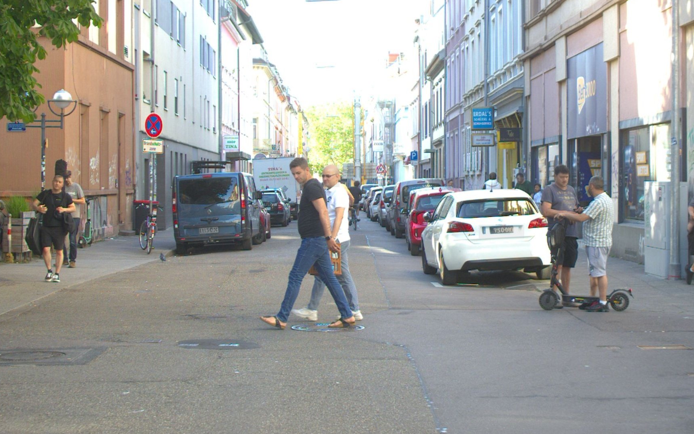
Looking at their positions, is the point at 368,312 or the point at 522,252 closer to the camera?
the point at 368,312

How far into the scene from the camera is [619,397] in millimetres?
10082

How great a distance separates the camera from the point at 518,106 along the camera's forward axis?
43806 mm

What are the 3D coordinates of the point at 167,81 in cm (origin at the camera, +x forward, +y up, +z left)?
(4710, 460, 616)

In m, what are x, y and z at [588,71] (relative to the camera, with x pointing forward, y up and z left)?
(30.89, 3.24, -5.42)

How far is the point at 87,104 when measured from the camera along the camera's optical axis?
33.3 m

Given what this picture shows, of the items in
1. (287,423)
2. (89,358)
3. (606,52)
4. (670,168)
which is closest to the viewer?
(287,423)

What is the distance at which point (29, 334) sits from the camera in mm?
14340

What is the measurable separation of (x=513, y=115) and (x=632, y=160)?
1779 centimetres

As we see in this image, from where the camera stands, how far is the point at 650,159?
25125 millimetres

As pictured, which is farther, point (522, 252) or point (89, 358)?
point (522, 252)

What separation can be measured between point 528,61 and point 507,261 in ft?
69.5

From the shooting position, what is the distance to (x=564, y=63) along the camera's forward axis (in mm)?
34337

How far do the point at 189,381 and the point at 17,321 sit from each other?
5.33 meters

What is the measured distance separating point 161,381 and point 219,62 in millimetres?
56955

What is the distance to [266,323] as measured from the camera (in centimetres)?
1521

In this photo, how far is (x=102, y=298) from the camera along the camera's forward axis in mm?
18512

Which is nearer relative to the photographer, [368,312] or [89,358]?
[89,358]

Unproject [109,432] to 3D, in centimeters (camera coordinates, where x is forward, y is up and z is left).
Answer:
(860, -133, 148)

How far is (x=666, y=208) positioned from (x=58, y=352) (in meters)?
11.8

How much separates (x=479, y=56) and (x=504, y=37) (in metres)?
10.5

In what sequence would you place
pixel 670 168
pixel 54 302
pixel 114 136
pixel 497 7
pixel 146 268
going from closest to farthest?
pixel 54 302 → pixel 670 168 → pixel 146 268 → pixel 114 136 → pixel 497 7

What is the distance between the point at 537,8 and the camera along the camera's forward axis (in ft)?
127
